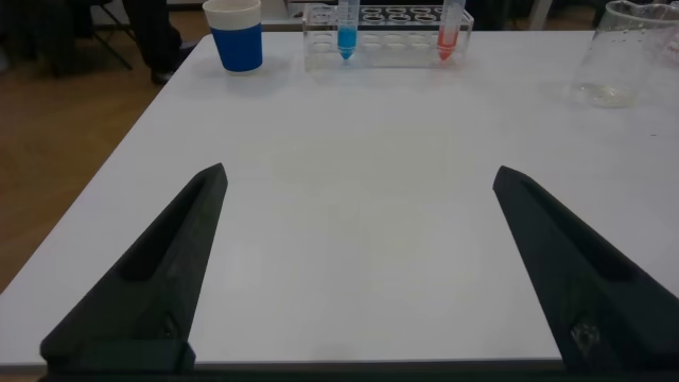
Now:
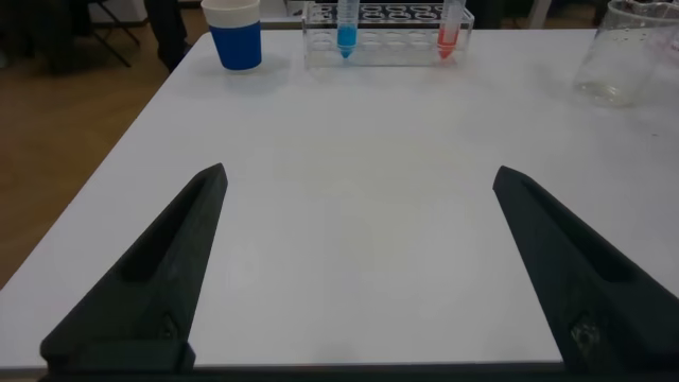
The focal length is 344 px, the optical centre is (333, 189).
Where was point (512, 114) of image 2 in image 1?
[512, 114]
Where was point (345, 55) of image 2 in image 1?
[345, 57]
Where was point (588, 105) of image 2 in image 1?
[587, 106]
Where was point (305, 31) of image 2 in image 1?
[305, 33]
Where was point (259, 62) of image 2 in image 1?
[260, 63]
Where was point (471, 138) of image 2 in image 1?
[470, 139]
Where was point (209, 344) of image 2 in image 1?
[209, 341]
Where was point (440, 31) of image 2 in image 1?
[440, 32]
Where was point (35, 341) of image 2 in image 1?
[36, 341]
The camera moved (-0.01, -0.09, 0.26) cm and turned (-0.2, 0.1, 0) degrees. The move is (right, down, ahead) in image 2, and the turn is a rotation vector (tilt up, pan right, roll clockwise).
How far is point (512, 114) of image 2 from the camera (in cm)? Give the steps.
Match in image 1: (512, 114)
Lens distortion: small
With the camera's turn undone = (512, 114) rotated by (0.2, -0.1, 0) degrees = (511, 113)
Parallax in x = 511 - 512 = -1 px, too small to triangulate
Estimated depth ≈ 42.0 cm
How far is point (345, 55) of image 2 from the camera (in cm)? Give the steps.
Match in image 1: (345, 57)
Lens distortion: small
With the camera's turn undone = (345, 57) rotated by (0.2, -0.1, 0) degrees = (344, 56)
Parallax in x = 344 - 345 = -1 px, too small to triangulate
Estimated depth ≈ 50.9 cm
